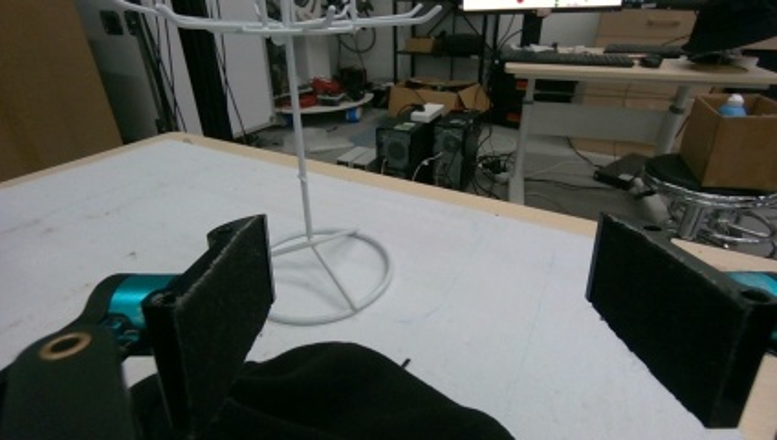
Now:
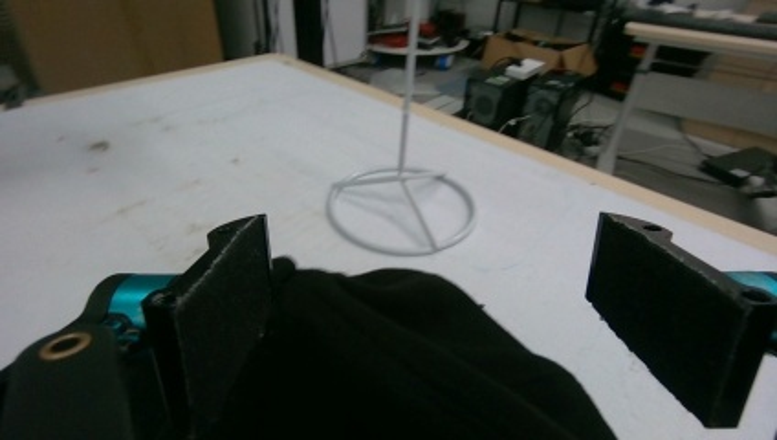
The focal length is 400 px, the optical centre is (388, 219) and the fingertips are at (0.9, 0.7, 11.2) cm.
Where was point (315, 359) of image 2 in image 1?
out of view
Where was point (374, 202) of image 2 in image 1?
[288, 272]
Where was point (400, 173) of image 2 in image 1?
[309, 238]
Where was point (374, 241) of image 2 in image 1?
[291, 314]
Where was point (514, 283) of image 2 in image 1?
[437, 328]
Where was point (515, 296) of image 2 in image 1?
[440, 342]
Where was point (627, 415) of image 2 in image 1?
out of view
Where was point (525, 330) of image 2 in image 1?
[453, 376]
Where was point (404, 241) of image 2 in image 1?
[322, 307]
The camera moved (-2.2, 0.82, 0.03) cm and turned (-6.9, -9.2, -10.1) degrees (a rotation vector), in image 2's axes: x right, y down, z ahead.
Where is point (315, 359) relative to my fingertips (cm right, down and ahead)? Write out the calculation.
Match in image 1: out of view, so can't triangulate
Depth ≈ 13.8 cm
Right of the camera = (x − centre x) × depth / focal length = (315 − 388) × 13.8 / 400 = -2.5 cm
Down from the camera = (y − centre y) × depth / focal length = (359 − 219) × 13.8 / 400 = 4.8 cm
From the fingertips = (right, down, depth) − fingertips = (-2.5, 4.8, 13.8) − (0.9, 0.7, 11.2) = (-3.4, 4.1, 2.6) cm
Between the fingers? no
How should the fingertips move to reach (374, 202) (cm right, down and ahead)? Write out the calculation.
Match in image 1: (288, 272)
Lens distortion: small
Without the rotation = (288, 272) rotated by (6.9, 9.2, 10.1) degrees = (351, 211)
Shift in x = 351 − 374 = -23 px
Pixels from centre = 351 − 388 = -37 px
Depth = (focal length × move right − pixels from centre × move ahead) / shift = (400 × (-2.2) − (-37) × 0.03) / (-23) = (-880 − (-1.11)) / (-23) = -878.89 / (-23) = 38.2 cm
Right of the camera = (x − centre x) × depth / focal length = (374 − 388) × 38.2 / 400 = -1.3 cm
Down from the camera = (y − centre y) × depth / focal length = (202 − 219) × 38.2 / 400 = -1.6 cm
From the fingertips = (right, down, depth) − fingertips = (-1.3, -1.6, 38.2) − (0.9, 0.7, 11.2) = (-2.2, -2.3, 27.0) cm
Between the fingers? no
